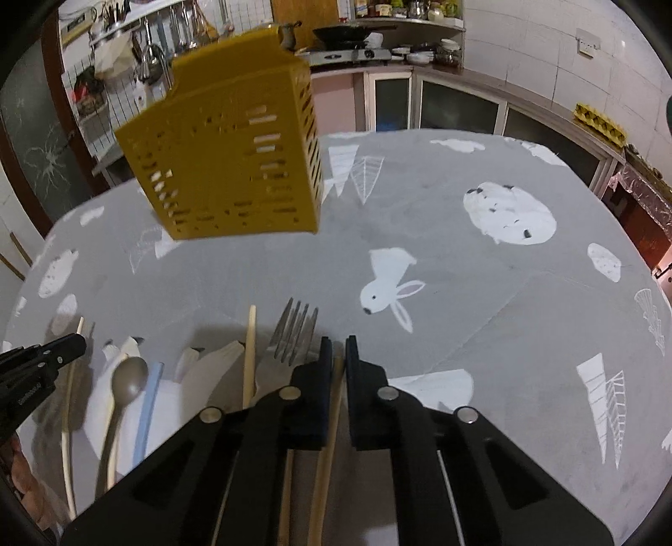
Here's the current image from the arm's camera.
Input: Does pixel (370, 169) lie farther from the camera than the fork near (294, 332)? (yes/no)
Output: yes
Input: Does pixel (233, 274) lie farther from the camera than pixel (334, 69)? (yes/no)
Output: no
Input: Does the spoon near (128, 380) lie farther from the camera than pixel (556, 285)? (yes/no)
Output: no
Input: Does the pale blue stick near (149, 403) lie farther from the camera than pixel (498, 289)? (yes/no)
Output: no
